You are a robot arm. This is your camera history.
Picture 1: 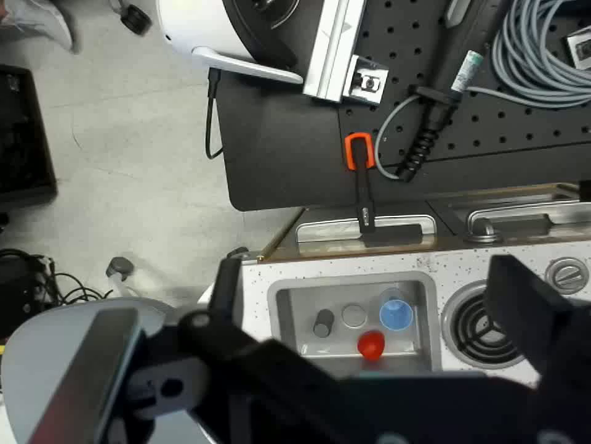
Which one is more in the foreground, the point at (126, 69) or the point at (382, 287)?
The point at (382, 287).

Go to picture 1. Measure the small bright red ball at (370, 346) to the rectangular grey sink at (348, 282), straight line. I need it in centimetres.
13.2 cm.

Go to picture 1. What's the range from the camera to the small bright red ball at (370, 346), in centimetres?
74.5 cm.

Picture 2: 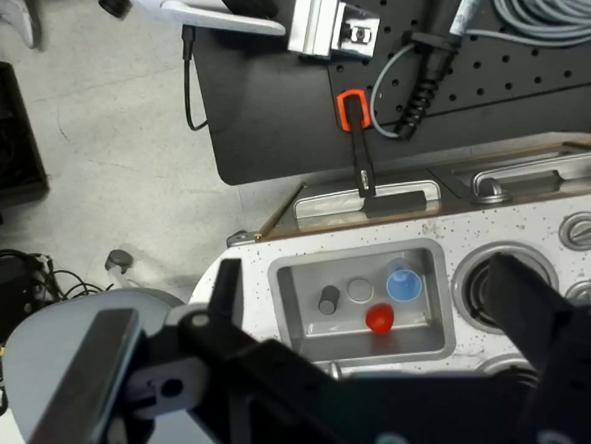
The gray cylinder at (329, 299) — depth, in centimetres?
70.3 cm.

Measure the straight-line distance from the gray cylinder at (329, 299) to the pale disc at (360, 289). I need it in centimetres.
6.6 cm.

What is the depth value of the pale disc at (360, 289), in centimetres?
74.1 cm.

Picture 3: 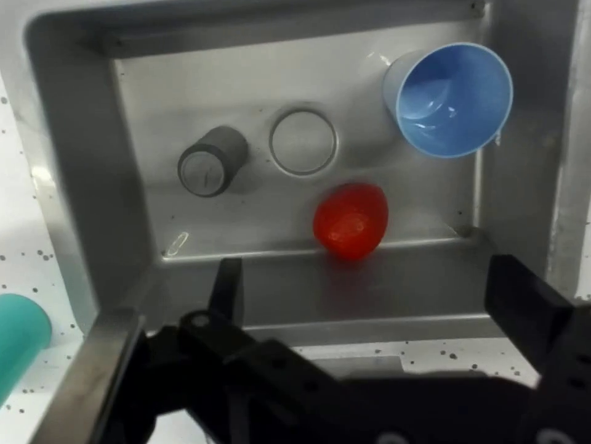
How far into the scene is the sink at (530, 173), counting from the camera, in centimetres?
20.7 cm.

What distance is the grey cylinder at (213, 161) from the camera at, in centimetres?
22.7 cm.

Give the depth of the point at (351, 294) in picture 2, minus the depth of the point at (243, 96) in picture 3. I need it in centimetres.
47.6 cm.

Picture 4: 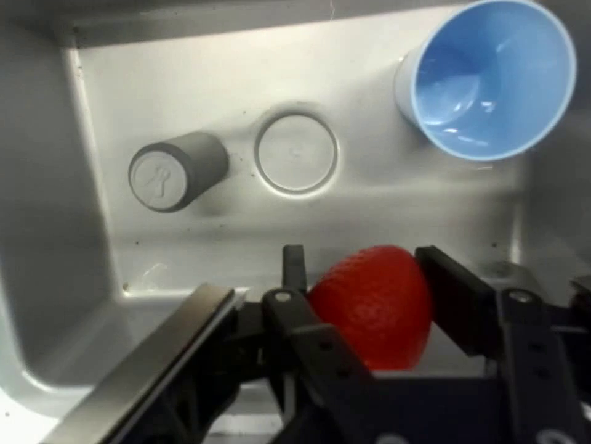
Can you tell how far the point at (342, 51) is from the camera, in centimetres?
21.2 cm.

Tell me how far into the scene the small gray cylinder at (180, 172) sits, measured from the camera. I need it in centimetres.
17.4 cm.

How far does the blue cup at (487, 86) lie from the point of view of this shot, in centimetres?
19.6 cm.

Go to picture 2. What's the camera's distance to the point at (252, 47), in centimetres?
47.4 cm.

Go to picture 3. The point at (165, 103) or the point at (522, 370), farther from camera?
The point at (165, 103).

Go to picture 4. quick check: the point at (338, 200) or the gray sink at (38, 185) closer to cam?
The gray sink at (38, 185).

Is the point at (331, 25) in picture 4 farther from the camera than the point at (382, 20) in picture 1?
No.

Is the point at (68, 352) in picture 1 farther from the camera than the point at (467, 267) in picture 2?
Yes.

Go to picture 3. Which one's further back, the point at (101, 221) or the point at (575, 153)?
The point at (101, 221).

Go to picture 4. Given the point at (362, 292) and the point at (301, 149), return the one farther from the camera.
The point at (301, 149).

